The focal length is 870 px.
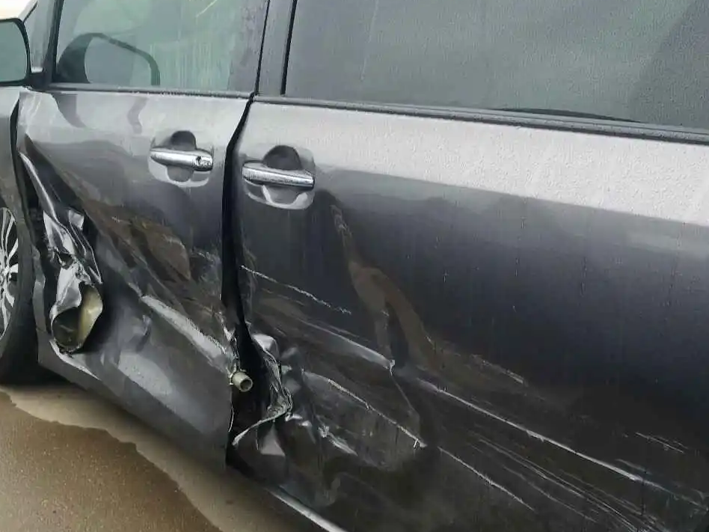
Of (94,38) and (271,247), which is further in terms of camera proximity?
(94,38)

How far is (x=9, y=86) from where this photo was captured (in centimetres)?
307

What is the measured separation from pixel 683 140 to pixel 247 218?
107 cm

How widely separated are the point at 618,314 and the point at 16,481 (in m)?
2.35

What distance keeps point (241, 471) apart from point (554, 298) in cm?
121

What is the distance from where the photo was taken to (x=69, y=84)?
2915mm

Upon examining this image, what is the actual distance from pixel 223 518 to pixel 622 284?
1.83 meters

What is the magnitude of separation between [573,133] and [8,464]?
95.8 inches

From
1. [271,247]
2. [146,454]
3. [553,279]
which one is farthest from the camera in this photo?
[146,454]

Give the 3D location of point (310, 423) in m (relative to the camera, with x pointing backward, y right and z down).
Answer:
(-2.11, -0.11, 0.38)

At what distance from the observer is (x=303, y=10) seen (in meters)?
2.07

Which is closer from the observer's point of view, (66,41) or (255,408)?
(255,408)

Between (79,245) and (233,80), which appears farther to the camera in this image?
(79,245)

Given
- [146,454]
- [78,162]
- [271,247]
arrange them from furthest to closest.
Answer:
1. [146,454]
2. [78,162]
3. [271,247]

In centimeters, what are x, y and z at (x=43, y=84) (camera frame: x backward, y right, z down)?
(-302, -102, -60)

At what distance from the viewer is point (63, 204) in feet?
9.39

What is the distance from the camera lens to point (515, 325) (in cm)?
152

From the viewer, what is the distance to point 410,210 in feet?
5.55

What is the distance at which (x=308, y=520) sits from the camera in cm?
215

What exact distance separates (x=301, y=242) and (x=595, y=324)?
30.2 inches

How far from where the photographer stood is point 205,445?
2409 millimetres

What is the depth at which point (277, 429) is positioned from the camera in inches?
87.1

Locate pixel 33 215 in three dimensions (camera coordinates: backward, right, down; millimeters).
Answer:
(-3053, -1072, -169)
